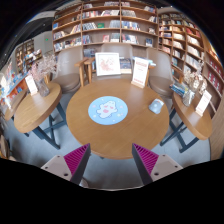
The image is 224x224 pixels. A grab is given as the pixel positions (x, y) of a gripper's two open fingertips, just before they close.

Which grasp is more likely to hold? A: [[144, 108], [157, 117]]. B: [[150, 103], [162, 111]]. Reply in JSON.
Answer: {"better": "B", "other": "misses"}

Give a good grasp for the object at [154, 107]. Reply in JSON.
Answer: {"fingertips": [[151, 102], [162, 110]]}

